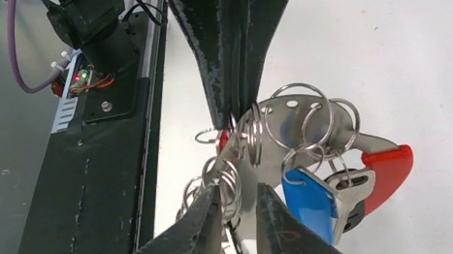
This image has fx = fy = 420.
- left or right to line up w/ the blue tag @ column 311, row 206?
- right
